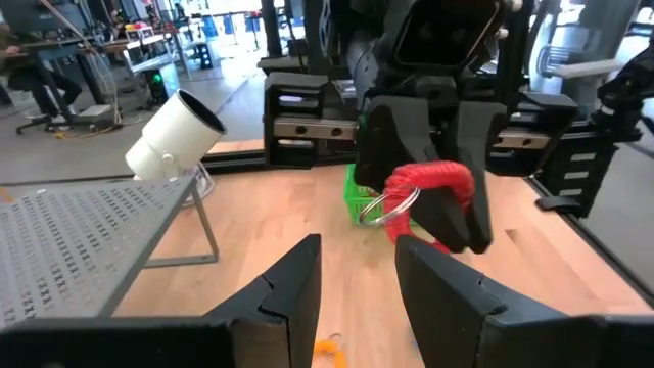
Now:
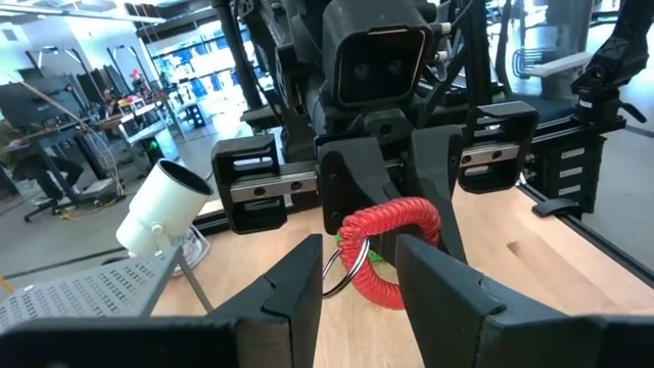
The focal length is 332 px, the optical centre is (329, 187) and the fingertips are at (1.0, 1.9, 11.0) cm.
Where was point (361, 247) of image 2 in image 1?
[409, 195]
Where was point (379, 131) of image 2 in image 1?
[427, 95]
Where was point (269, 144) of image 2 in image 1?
[322, 86]
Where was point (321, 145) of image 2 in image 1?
[372, 97]
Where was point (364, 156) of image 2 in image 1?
[411, 116]
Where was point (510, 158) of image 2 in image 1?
[538, 148]
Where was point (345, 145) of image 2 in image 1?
[397, 102]
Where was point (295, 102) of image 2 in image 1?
[333, 52]
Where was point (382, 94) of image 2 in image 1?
[438, 60]
